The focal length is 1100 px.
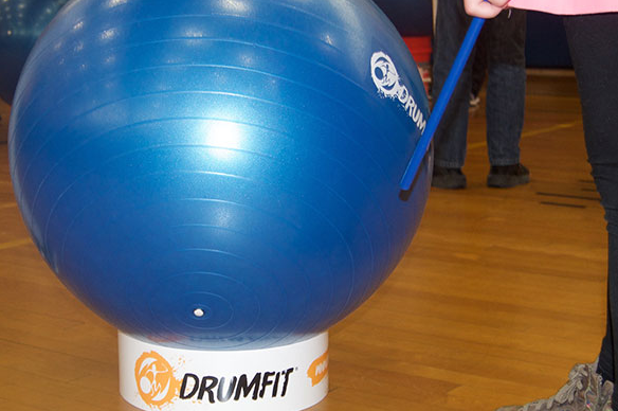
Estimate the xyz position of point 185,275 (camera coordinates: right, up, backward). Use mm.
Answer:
(-210, -120, -1872)

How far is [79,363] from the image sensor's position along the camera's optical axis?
243 cm

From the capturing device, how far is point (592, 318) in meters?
2.77

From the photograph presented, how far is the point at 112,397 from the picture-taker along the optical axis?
7.32ft

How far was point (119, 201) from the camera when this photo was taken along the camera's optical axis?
6.05ft

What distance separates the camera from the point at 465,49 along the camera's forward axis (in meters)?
1.61

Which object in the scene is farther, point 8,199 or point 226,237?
point 8,199

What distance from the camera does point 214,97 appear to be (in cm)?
181

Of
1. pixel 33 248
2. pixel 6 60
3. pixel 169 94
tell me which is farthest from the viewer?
pixel 6 60

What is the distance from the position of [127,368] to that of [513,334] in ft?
3.17

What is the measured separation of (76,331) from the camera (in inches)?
105

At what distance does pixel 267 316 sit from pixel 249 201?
0.76 feet

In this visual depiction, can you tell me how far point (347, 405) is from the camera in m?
2.20

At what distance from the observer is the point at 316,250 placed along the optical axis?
1895 millimetres

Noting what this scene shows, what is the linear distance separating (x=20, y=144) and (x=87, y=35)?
0.25m

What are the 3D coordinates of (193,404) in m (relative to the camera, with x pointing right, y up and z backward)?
(-0.22, -0.38, -2.09)

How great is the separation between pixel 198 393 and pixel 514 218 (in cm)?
210

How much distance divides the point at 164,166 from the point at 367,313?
3.67 feet

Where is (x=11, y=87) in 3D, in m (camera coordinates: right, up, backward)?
(-1.65, 0.65, -6.04)

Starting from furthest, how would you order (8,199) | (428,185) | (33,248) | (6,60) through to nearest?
1. (6,60)
2. (8,199)
3. (33,248)
4. (428,185)

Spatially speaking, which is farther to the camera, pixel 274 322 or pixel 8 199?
pixel 8 199

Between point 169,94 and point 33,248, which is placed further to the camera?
point 33,248

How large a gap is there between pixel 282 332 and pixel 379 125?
0.41m
